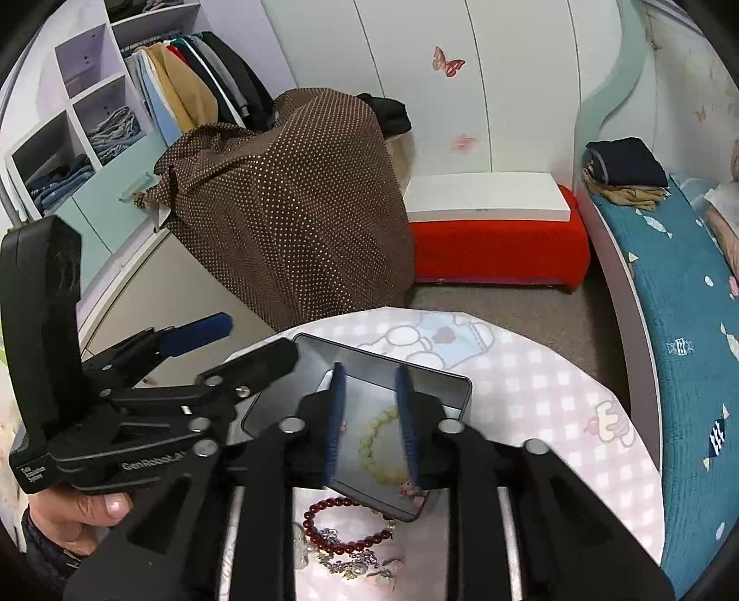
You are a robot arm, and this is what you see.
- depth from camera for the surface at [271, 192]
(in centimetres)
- Its depth is about 50.5 cm.
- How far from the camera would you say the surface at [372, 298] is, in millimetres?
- Its depth is about 774 mm.
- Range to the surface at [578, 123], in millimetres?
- Somewhere near 708 mm.
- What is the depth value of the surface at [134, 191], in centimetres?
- The depth is 59.5 cm.
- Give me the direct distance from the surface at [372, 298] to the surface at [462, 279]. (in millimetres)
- Close to 491 mm.
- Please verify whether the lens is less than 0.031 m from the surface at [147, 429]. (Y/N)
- N.
